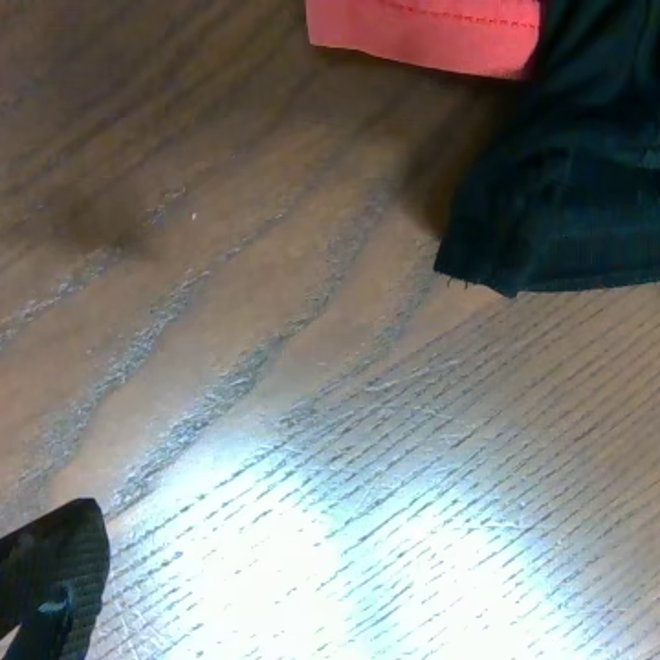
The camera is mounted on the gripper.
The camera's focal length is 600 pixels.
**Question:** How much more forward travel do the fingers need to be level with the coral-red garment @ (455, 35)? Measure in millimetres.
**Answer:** Close to 84 millimetres.

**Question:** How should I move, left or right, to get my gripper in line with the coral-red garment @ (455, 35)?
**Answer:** That's right.

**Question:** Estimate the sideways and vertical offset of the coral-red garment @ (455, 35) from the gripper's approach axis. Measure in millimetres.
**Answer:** The gripper should go 14 millimetres to the right and 76 millimetres up.

